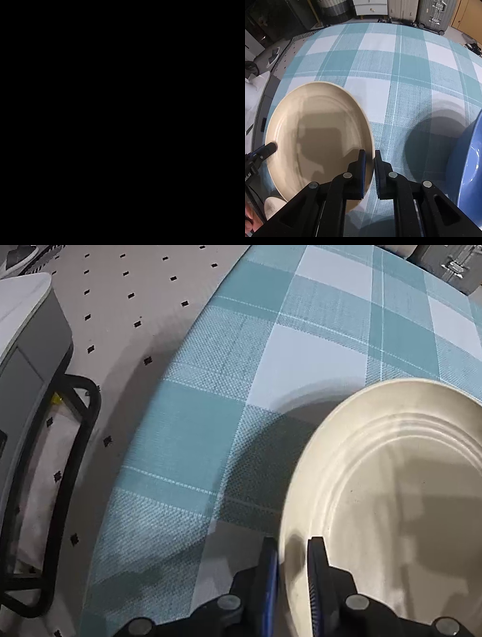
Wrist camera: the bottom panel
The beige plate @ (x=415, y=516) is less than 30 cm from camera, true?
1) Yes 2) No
1

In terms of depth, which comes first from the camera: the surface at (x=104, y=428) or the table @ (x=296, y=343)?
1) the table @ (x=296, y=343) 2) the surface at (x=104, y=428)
1

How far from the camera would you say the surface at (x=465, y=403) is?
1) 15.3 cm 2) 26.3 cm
1

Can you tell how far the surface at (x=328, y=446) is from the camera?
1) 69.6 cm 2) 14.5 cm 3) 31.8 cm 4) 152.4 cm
2

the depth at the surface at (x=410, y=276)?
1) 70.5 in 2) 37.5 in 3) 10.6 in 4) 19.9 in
3

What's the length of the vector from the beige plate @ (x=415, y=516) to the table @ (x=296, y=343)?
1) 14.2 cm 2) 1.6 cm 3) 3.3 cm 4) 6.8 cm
1

